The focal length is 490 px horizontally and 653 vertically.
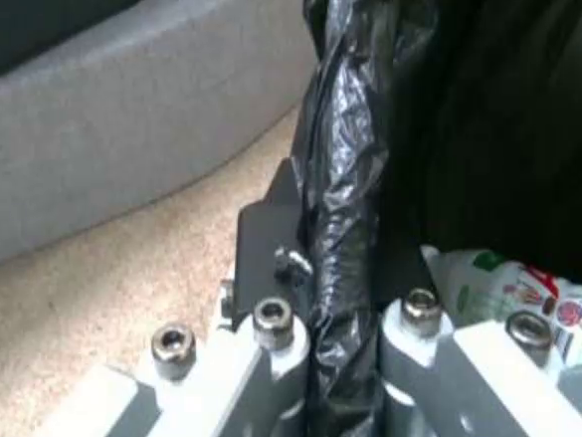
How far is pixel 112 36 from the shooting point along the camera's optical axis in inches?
18.00

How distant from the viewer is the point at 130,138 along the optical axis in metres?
0.52

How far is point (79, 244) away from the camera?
544 millimetres

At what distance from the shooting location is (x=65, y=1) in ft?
1.38

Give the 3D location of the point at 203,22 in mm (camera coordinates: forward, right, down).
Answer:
(497, -92, -153)

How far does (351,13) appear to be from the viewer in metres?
0.11

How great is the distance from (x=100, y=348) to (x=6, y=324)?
0.11 meters

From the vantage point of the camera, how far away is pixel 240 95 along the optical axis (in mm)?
569

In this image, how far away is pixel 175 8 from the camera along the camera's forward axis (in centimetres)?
48.3

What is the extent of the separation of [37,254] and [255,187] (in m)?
0.26

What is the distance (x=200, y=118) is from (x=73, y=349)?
0.23 meters

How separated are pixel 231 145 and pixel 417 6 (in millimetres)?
494

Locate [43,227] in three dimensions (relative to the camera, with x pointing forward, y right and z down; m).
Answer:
(0.521, -0.277, 0.008)

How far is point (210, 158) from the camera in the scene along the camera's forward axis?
591 mm

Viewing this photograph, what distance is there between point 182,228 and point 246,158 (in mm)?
109

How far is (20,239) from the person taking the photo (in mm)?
516

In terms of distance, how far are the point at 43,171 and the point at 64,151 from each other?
2.8cm

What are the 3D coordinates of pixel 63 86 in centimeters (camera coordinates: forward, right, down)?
(44.8, -21.9, -9.6)
